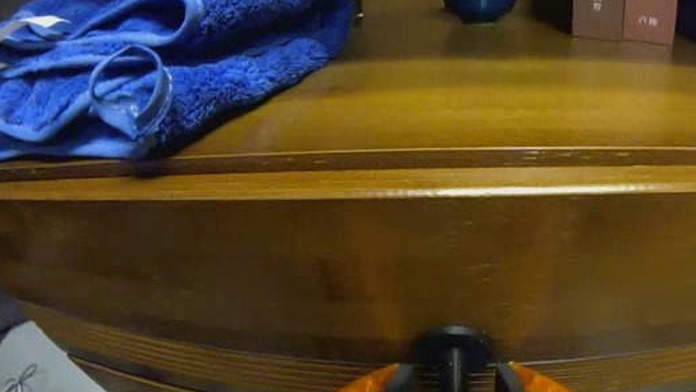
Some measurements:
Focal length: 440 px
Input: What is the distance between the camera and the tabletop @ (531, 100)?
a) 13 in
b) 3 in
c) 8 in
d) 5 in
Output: d) 5 in
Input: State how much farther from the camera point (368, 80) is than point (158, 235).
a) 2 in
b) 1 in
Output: a) 2 in
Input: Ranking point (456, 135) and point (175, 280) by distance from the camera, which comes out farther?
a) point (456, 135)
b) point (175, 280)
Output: b) point (175, 280)
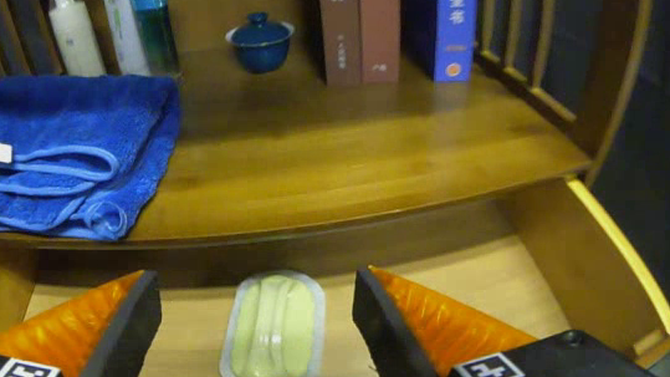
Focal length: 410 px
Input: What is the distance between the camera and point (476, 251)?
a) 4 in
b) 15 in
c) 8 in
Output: b) 15 in
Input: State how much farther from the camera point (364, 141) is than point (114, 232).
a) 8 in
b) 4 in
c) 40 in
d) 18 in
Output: b) 4 in
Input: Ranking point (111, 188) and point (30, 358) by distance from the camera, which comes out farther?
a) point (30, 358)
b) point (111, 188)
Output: b) point (111, 188)
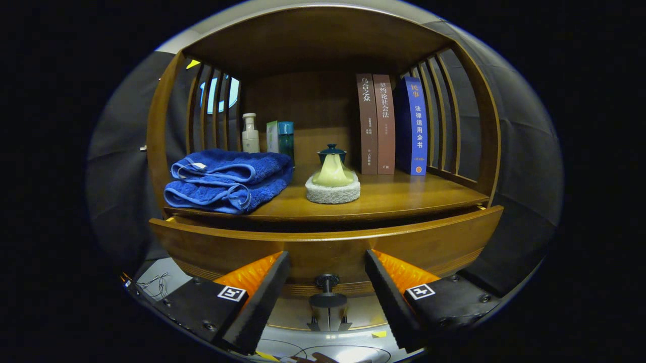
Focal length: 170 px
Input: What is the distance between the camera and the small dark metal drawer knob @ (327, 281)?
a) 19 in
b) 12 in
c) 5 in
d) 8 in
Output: c) 5 in
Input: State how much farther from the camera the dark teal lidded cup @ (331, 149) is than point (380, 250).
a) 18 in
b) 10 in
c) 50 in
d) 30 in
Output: b) 10 in
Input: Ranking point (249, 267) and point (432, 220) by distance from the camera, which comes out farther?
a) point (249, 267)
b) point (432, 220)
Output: b) point (432, 220)
